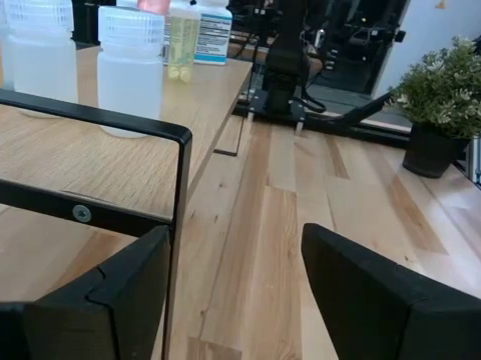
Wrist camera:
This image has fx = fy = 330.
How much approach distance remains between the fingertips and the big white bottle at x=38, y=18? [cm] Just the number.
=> 7.9
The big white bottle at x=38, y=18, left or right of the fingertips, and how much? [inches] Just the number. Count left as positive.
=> 3.6
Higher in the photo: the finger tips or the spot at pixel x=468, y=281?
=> the finger tips
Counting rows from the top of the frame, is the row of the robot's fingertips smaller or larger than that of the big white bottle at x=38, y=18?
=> larger
